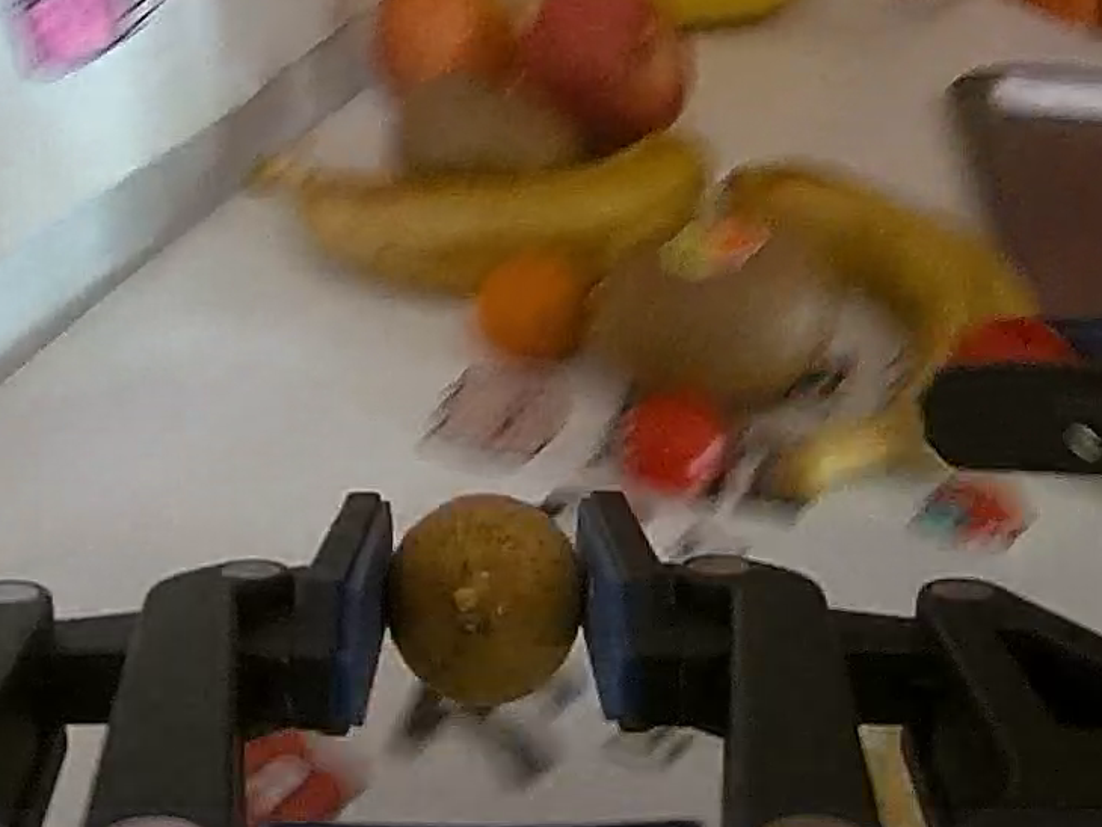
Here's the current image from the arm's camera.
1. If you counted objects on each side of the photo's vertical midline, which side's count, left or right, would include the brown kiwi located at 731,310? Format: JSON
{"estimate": "right"}
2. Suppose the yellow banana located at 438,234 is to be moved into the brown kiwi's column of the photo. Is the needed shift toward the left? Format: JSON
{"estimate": "no"}
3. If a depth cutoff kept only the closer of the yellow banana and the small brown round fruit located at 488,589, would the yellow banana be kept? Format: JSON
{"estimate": "no"}
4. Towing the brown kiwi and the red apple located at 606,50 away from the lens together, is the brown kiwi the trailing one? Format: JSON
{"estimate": "yes"}
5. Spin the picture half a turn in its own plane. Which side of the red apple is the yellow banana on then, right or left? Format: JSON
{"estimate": "right"}
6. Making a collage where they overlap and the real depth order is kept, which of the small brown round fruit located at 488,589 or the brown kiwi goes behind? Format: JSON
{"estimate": "the brown kiwi"}
